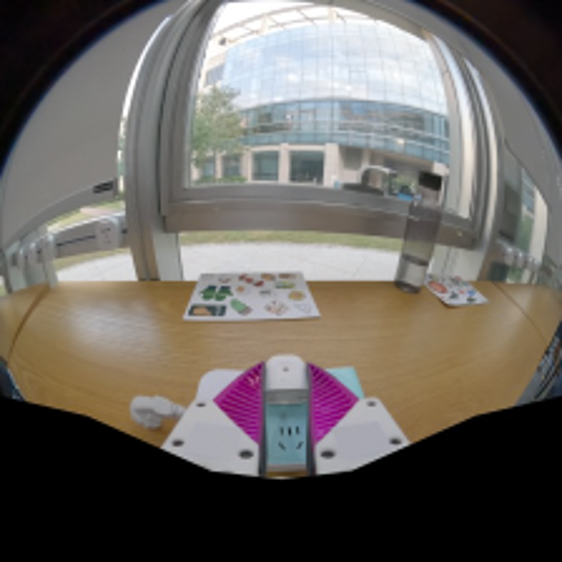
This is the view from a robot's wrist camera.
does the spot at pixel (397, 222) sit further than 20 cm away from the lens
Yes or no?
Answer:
yes
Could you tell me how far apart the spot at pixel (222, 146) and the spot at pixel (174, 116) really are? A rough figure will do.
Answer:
14 cm
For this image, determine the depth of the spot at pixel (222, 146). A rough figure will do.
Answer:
41 cm
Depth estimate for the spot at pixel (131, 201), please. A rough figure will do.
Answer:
33 cm
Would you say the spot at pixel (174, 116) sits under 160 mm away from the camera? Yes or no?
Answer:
no
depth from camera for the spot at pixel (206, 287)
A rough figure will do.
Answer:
40 cm
